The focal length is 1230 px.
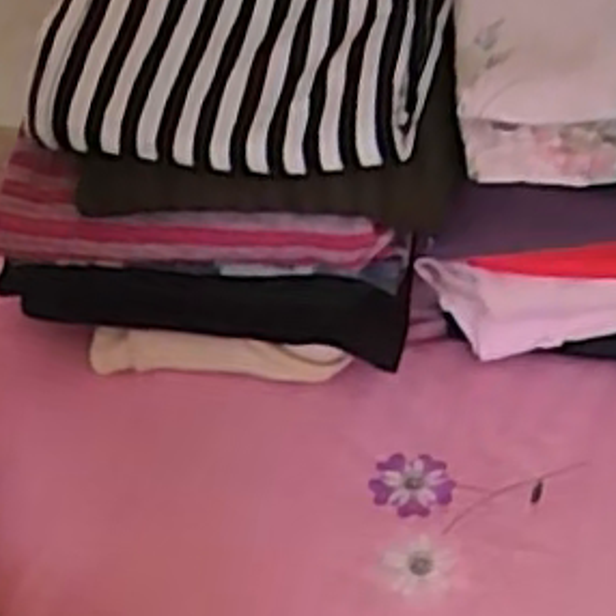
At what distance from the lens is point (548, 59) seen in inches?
25.10

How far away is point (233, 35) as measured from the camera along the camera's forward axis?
27.14 inches

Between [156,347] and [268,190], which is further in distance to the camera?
[156,347]

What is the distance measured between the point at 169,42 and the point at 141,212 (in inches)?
3.96

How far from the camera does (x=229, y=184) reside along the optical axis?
0.650 m

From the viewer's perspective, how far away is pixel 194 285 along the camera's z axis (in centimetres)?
70.0

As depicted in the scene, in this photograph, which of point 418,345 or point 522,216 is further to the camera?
point 418,345

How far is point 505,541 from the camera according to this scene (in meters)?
0.649

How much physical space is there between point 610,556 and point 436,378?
0.513ft

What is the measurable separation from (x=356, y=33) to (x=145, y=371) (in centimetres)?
22.8

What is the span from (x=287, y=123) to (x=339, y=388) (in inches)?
6.25

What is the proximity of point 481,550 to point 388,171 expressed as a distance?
0.674ft

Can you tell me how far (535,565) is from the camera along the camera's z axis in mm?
638

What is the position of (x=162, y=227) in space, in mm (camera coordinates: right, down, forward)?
(-76, -42, 661)

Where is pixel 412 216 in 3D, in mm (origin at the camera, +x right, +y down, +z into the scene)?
(55, -48, 650)

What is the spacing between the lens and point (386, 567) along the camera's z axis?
640 mm

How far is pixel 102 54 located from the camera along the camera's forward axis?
69.3 cm

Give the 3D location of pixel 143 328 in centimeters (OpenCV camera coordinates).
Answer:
(-9.4, 1.2, 71.4)

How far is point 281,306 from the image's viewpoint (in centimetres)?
69.7

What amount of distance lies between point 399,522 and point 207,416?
125 millimetres

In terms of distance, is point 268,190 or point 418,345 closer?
point 268,190
